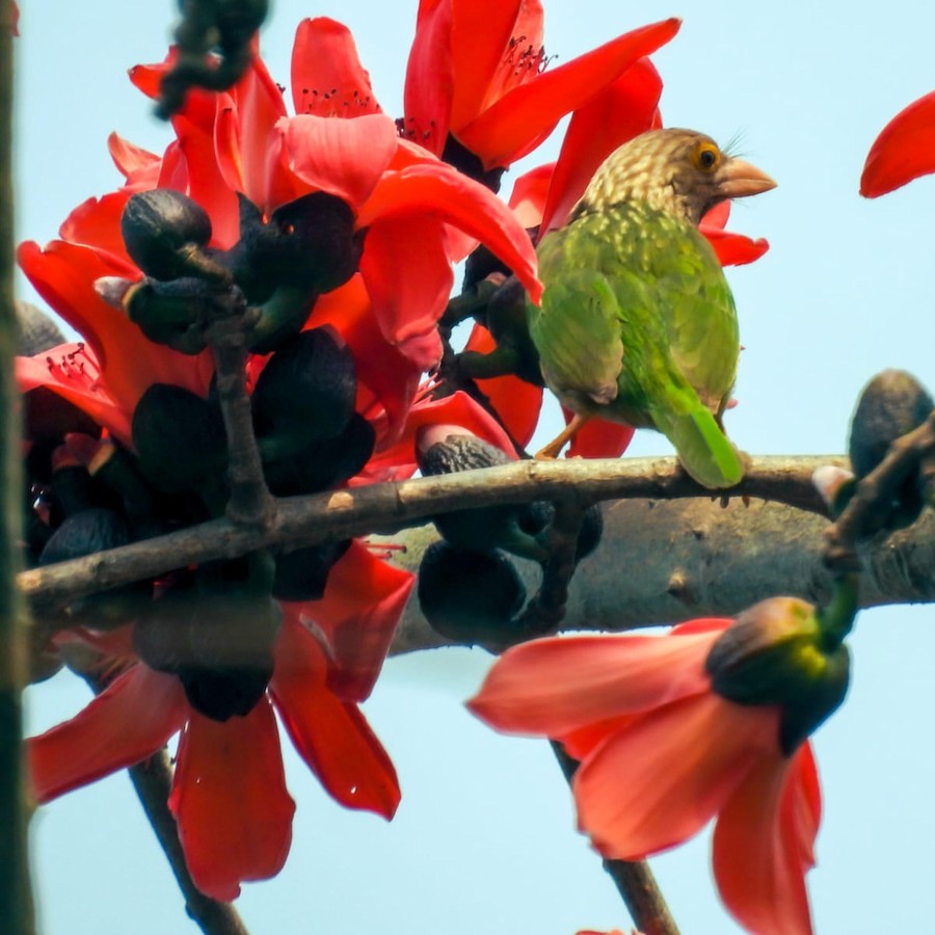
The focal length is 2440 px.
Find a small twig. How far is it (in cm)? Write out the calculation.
Location: (398, 512)
Edge pixels: (18, 575), (828, 456)
Apparent size = sqrt((828 - 18)^2 + (575 - 456)^2) = 819 px
Actual size: about 36.1 cm
Distance from the camera = focal length * actual size / apparent size = 2440 * 36.1 / 819 = 107.6 cm
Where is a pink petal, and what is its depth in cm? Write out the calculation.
Location: (590, 679)
Edge pixels: (468, 702), (729, 622)
Apparent size = sqrt((729 - 468)^2 + (702 - 622)^2) = 273 px
Actual size: about 11.0 cm
Distance from the camera = focal length * actual size / apparent size = 2440 * 11.0 / 273 = 98.3 cm
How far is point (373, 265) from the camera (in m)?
1.134
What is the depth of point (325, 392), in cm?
109.2
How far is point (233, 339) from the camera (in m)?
1.051
